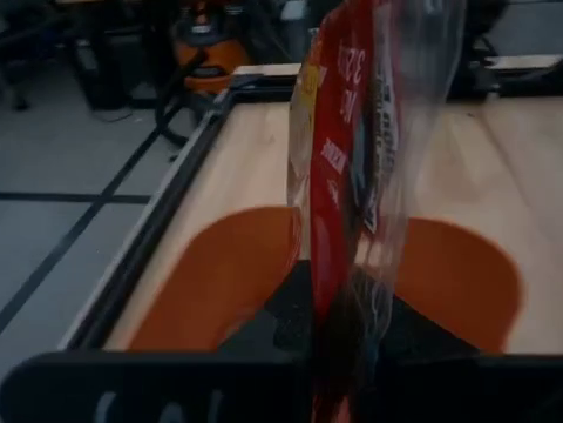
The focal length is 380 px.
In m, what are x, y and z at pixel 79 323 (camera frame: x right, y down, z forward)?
(-0.157, 0.087, 0.297)

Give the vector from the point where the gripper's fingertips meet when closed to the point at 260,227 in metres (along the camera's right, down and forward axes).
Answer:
(-0.027, -0.010, 0.139)

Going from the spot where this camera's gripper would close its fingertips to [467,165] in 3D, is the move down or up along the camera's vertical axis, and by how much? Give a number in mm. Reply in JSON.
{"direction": "up", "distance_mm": 77}

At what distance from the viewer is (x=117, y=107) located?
111.48 inches

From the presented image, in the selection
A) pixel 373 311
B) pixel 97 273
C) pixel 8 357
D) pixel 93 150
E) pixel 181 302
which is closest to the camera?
pixel 373 311

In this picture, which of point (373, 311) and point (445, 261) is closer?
point (373, 311)

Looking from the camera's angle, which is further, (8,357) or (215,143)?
(8,357)

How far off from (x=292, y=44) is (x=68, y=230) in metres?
1.669

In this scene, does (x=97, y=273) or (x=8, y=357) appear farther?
(x=97, y=273)

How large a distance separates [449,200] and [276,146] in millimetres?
241

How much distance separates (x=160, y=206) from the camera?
1.391 ft

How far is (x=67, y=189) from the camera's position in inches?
82.50

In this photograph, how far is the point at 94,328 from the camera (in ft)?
0.981

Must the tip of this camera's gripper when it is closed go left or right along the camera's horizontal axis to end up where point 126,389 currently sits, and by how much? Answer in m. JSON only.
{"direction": "left", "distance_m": 0.028}

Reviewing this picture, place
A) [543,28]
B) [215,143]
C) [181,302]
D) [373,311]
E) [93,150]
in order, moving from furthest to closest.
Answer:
[543,28] → [93,150] → [215,143] → [181,302] → [373,311]

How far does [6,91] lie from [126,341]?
3510mm

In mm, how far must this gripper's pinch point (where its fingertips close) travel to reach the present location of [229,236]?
143

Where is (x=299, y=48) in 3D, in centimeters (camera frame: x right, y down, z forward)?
(11.1, -97.9, 229.0)

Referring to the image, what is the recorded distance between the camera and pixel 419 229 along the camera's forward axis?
0.730 ft

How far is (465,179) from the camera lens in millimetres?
434

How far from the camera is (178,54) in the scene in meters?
2.701

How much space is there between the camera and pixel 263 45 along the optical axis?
2694 millimetres

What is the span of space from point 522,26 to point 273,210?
12.600 ft

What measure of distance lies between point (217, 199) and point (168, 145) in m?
2.086

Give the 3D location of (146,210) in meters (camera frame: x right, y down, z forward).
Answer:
(-0.146, -0.001, 0.416)

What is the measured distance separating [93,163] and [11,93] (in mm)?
1364

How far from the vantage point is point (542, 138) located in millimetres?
486
